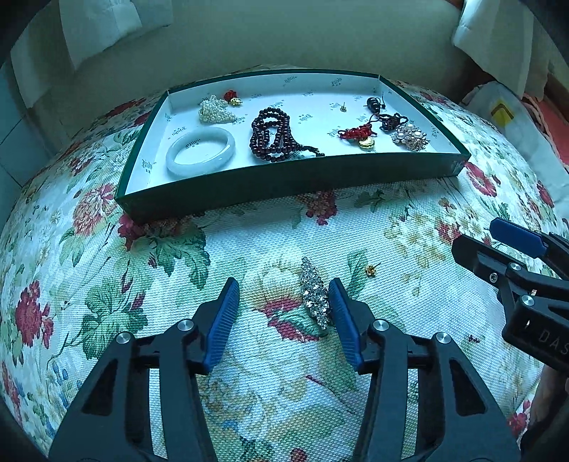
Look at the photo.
What is the true 3D distance from the surface at (237, 124) to the surface at (389, 166), in centimeters?
16.5
Please tell me the depth of the surface at (237, 124) as seen from the camera. Give it in centimeters.
22.1
the camera and the surface at (389, 166) more than 34 cm apart? Answer yes or no.
no
Is the surface at (420, 207) at less than 9 cm from the camera? Answer yes or no.
no
How long would a straight line from the surface at (207, 350) to the surface at (420, 207) be, in centimeters?
18.6
which one is more distant the surface at (200, 219) or the surface at (303, 381)
surface at (200, 219)
Where along the depth axis is the surface at (180, 260), counting from the camera, in centimeters?
13.6
From where this photo was taken, how far away is the surface at (207, 350), in centimeters?
6.8
